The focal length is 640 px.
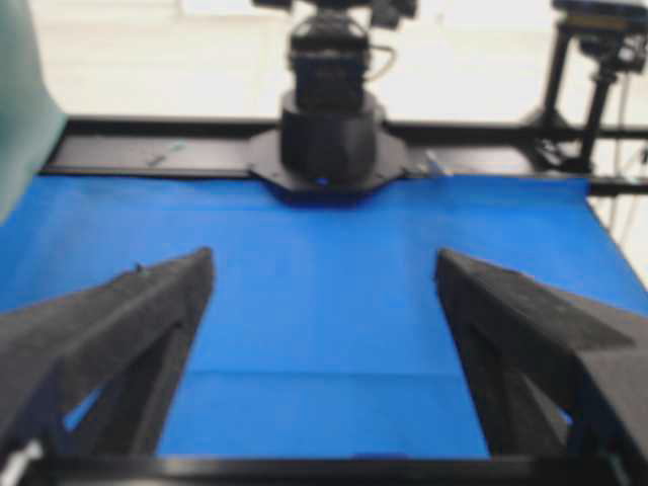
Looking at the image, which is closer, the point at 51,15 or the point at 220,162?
the point at 220,162

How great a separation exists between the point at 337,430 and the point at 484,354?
14.29 inches

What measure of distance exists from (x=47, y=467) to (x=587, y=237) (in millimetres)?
710

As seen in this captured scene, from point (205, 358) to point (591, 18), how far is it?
0.441 metres

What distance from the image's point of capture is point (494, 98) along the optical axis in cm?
277.9

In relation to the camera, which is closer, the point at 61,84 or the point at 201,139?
the point at 201,139

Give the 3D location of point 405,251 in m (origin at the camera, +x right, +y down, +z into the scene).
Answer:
(0.098, 0.014, 0.681)

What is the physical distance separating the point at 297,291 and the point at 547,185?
13.69 inches

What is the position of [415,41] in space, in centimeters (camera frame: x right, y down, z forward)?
(55.6, -106.6, 346.9)

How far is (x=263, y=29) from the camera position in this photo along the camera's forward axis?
362.1 centimetres

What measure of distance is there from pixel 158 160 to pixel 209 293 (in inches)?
28.47

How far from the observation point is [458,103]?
8.944 feet

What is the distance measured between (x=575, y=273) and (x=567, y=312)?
587mm

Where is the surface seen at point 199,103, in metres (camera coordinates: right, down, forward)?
(-0.471, -0.566, 2.703)

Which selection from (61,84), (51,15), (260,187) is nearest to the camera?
(260,187)

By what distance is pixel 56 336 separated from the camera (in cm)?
10.0

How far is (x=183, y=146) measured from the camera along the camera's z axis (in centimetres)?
89.2

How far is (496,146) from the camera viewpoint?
0.905 meters

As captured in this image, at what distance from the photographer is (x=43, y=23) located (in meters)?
3.688

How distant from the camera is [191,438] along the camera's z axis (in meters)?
0.470

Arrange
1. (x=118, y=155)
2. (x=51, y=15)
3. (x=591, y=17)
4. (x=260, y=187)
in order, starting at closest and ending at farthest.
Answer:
(x=591, y=17) < (x=260, y=187) < (x=118, y=155) < (x=51, y=15)

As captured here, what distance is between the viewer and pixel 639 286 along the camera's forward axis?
0.634 metres

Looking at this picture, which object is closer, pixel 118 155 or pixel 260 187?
pixel 260 187
